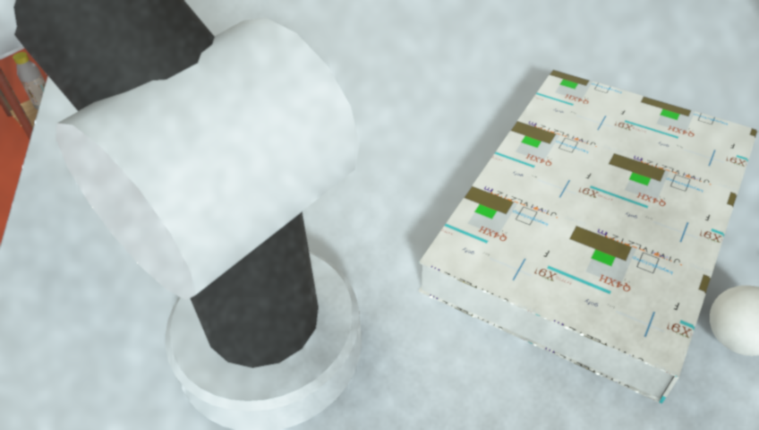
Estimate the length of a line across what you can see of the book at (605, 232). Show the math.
True span ≈ 16.4 cm
Opposite edges: (470, 189), (713, 268)
Span in the image = √((713 − 470)² + (268 − 189)²) = 256 px
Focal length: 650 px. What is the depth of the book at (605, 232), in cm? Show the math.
Depth = focal length × true span / span in the image = 650 × 16.4 / 256 = 41.6 cm
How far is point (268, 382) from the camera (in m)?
0.37
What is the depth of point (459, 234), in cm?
44.0
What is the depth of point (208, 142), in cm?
25.2
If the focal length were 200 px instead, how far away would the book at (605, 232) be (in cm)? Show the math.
Depth = focal length × true span / span in the image = 200 × 16.4 / 256 = 12.8 cm
